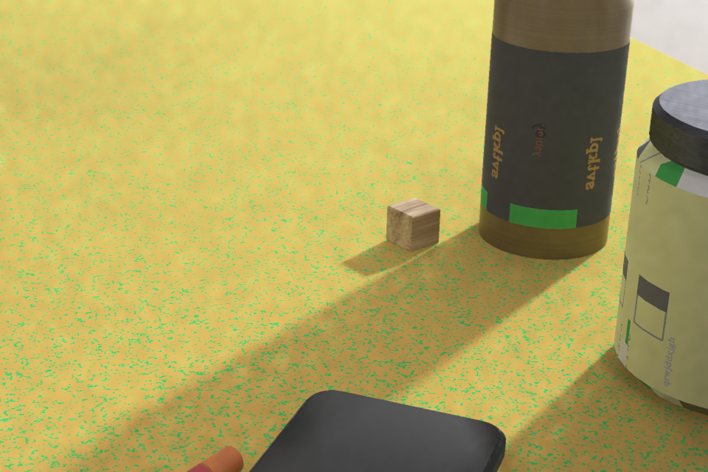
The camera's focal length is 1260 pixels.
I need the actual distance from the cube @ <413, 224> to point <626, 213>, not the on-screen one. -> 11.9 cm
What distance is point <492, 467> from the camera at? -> 39.6 cm
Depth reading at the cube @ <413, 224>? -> 55.8 cm
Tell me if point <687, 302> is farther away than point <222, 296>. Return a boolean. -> false
